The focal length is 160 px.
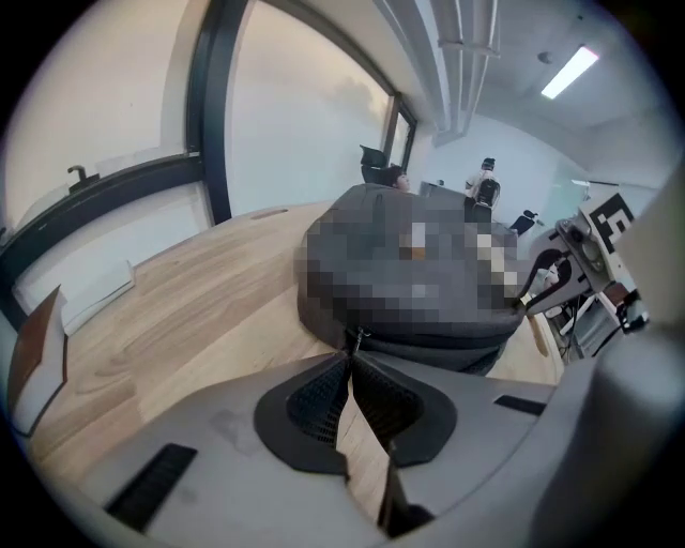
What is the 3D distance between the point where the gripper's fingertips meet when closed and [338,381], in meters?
0.03

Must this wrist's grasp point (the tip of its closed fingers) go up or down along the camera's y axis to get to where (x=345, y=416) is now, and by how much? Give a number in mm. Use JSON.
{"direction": "down", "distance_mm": 57}

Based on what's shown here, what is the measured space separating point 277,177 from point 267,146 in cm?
16.0

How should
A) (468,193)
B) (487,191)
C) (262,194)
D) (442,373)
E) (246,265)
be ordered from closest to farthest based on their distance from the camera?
(442,373) → (246,265) → (262,194) → (487,191) → (468,193)

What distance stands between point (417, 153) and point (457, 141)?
1004mm

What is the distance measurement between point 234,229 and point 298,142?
0.70 meters

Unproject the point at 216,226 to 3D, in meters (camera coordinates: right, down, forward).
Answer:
(-0.317, -0.117, 0.332)

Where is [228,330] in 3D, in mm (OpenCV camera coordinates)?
(-119, 58, 140)

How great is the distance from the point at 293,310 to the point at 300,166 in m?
0.91

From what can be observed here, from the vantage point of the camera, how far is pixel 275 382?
60mm

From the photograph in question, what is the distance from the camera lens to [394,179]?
1076mm

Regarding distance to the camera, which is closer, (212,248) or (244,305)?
(244,305)

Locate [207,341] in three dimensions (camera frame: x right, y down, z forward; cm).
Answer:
(-13.6, 6.8, 12.5)

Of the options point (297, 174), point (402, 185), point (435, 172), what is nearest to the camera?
point (297, 174)

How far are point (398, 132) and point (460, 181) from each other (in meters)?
1.55

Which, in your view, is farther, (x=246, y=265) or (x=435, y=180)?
(x=435, y=180)

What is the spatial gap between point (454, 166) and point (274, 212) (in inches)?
127.32

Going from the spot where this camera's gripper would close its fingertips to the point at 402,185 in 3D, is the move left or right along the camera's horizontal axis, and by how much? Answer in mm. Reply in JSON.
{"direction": "right", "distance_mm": 430}

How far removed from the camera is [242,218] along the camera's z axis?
1.245ft

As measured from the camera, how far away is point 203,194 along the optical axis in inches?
18.02

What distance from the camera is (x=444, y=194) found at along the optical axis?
2434 mm

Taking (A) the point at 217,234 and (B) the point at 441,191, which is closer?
(A) the point at 217,234

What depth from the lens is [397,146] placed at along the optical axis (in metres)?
1.68

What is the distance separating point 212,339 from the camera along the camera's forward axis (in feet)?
0.42

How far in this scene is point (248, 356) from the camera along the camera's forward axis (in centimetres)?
12.4

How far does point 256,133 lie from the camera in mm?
515

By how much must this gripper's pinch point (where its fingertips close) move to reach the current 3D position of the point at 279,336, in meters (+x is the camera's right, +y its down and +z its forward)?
(-0.071, 0.008, 0.037)
